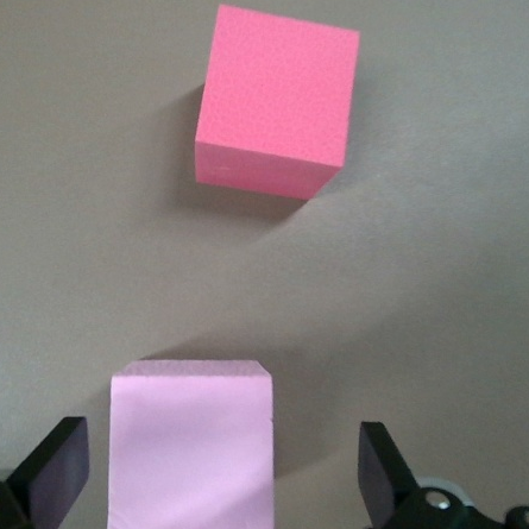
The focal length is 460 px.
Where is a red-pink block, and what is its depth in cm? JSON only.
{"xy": [277, 98], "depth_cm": 18.3}
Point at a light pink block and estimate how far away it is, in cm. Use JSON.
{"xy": [190, 454], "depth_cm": 16.5}
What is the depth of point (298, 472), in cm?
22.9
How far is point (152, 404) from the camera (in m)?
0.166
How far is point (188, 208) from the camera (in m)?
0.235
